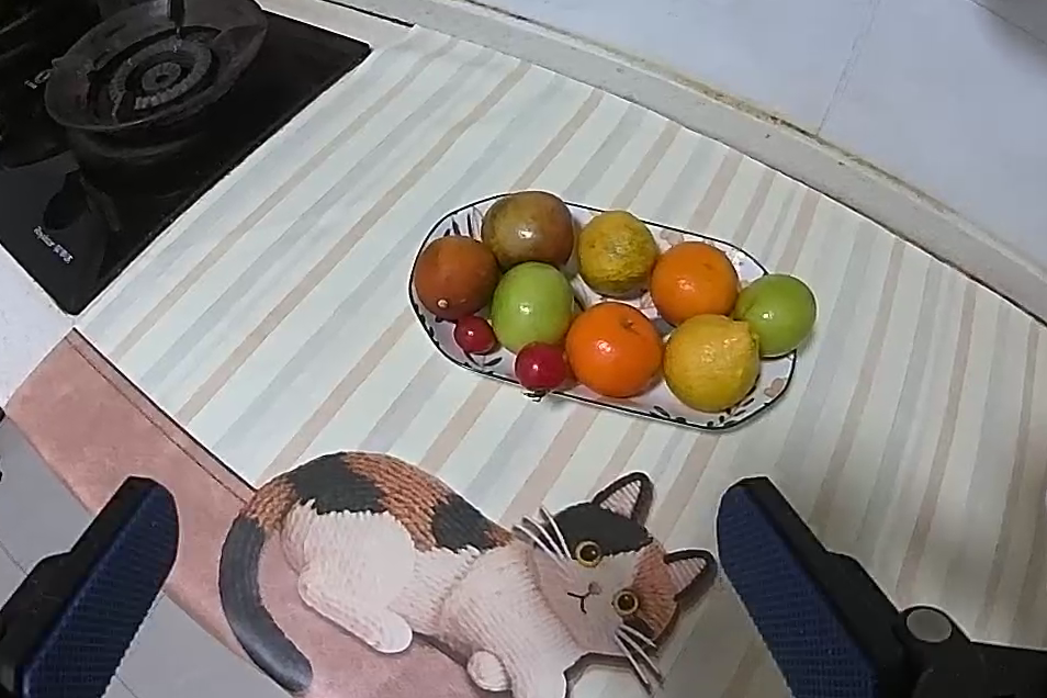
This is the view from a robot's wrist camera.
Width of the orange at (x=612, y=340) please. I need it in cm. 6 cm.
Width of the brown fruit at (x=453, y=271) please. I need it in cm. 5 cm.
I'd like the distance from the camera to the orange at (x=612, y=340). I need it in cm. 40 cm.
